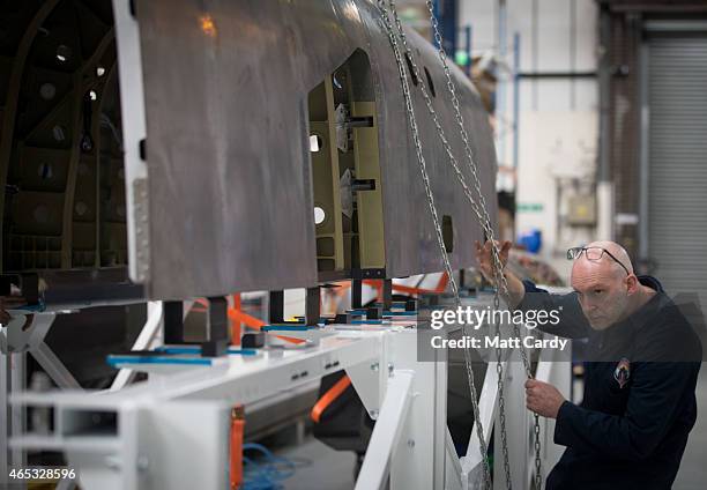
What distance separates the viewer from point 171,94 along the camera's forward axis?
2.89m

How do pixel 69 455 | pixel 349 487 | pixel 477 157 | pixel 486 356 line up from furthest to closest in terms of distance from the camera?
pixel 349 487
pixel 477 157
pixel 486 356
pixel 69 455

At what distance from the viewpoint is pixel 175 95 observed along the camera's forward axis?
290cm

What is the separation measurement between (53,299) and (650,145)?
56.3 feet

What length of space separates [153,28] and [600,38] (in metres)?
18.9

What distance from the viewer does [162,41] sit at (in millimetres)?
2889

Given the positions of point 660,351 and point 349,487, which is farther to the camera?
point 349,487

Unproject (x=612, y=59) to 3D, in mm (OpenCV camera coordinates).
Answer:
(5195, -3714, 20406)

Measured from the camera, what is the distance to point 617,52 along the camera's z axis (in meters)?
20.3

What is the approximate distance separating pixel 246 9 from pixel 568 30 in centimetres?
1856

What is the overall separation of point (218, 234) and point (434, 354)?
4.74ft

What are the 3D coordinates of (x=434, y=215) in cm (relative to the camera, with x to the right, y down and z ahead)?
(35, -13, 441)

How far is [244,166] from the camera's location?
3.21 m

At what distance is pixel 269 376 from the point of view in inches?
114

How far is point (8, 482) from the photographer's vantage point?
4.79 m

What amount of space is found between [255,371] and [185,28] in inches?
40.3

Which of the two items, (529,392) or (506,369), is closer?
(529,392)

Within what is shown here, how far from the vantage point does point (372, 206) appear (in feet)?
15.6

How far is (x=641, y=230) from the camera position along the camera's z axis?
66.2 ft

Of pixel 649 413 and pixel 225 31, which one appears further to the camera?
pixel 649 413

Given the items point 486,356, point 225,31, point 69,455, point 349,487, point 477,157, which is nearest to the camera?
point 69,455

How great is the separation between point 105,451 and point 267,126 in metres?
1.41

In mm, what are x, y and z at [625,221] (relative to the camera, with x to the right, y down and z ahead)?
(5328, -464, 19953)
